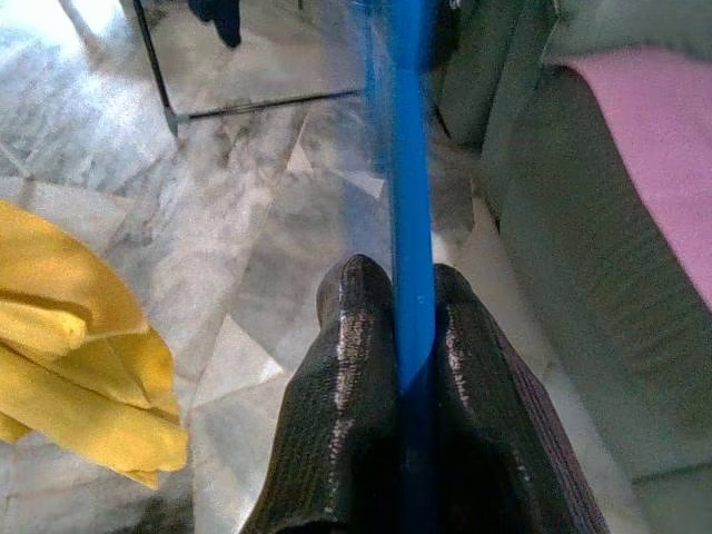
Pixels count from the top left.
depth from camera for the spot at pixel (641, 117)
Approximately 0.592 meters.
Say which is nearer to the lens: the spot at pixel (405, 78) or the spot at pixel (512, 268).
That's the spot at pixel (405, 78).
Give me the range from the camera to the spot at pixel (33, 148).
I'd say 1.109 meters.
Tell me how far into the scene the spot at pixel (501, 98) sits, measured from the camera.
About 0.910 meters from the camera.
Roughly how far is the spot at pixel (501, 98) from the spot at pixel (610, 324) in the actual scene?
That's roughly 0.506 meters.
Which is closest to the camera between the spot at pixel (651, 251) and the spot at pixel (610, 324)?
That's the spot at pixel (651, 251).
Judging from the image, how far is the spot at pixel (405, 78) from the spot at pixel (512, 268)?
They're about 0.970 meters apart.
